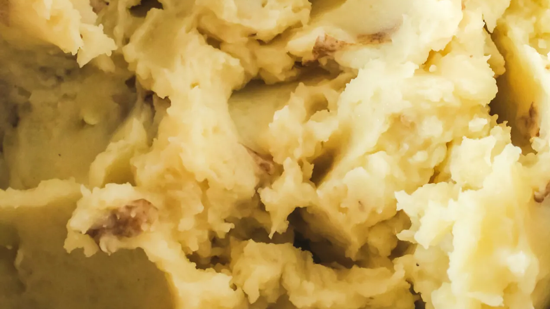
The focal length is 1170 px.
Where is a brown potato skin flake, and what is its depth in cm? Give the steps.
Location: (125, 221)
Opposite edges: (90, 237), (155, 208)
Size in the image = √((155 - 90)² + (237 - 208)²) = 71 px
Physical size ≈ 1.9 cm
Depth = focal length × physical size / size in the image = 1170 × 1.9 / 71 = 31.3 cm
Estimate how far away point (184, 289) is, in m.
0.308
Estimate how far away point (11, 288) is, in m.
0.328
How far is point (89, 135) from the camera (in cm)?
33.7
